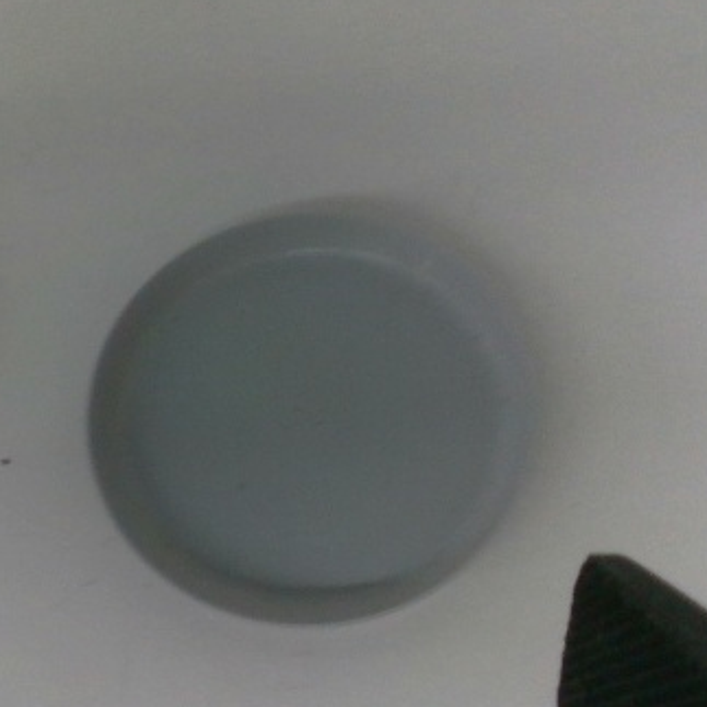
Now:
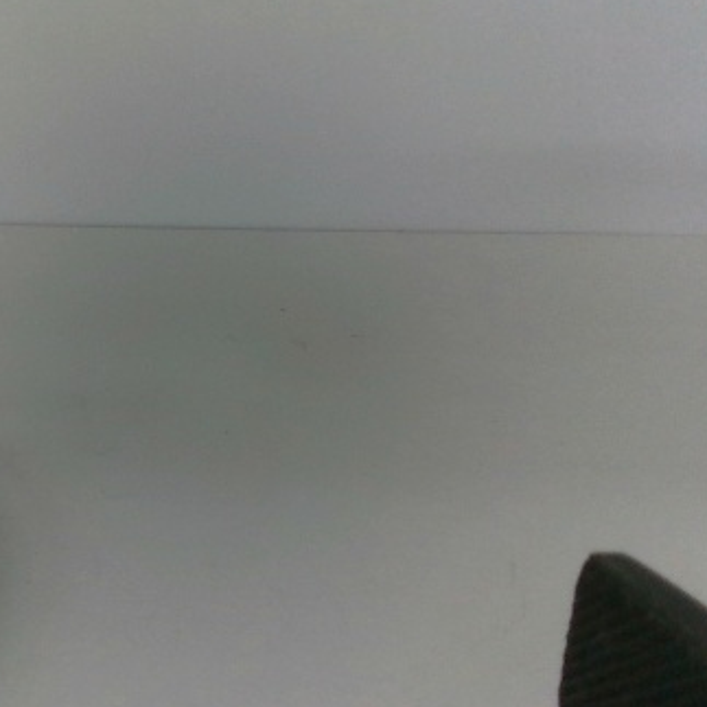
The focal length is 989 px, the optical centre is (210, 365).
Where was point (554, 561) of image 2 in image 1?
[532, 146]
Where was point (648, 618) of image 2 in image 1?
on the gripper
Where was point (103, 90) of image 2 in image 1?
out of view
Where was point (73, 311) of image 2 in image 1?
[6, 12]
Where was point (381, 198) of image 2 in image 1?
out of view
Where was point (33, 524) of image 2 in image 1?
[4, 224]
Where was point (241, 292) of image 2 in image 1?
out of view
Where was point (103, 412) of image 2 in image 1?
[54, 105]
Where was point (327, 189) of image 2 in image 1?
out of view
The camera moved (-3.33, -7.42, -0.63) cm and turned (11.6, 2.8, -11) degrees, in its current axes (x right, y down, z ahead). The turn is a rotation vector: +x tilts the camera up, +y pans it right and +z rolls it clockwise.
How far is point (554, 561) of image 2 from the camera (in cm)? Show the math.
In image 1: (532, 146)
Lens distortion: small
Without the rotation = (532, 146) rotated by (-11.6, -2.8, 11) degrees = (490, 409)
Shift in y = 409 − 561 = -152 px
Pixels from centre = 409 − 365 = 44 px
Depth = (focal length × move down − pixels from centre × move ahead) ÷ shift = (989 × (-7.42) − 44 × (-0.63)) ÷ (-152) = (-7338.38 − (-27.72)) ÷ (-152) = -7310.66 ÷ (-152) = 48.1 cm
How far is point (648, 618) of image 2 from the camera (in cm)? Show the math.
In image 1: it moves with the camera, so can't triangulate
Estimated depth ≈ 9.8 cm
